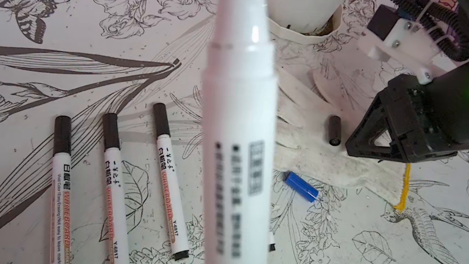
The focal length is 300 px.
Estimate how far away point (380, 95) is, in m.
0.278
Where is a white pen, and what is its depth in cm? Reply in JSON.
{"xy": [239, 75], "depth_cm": 4.8}
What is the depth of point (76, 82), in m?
0.298
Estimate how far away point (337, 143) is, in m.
0.350
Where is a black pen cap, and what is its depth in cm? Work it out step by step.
Pixel: (61, 121)
Edge pixels: (62, 116), (62, 152)
Size in pixels = 152 - 116 = 36 px
Actual size ≈ 3.1 cm
Depth = focal length · actual size / size in pixels = 300 · 3.1 / 36 = 25.8 cm
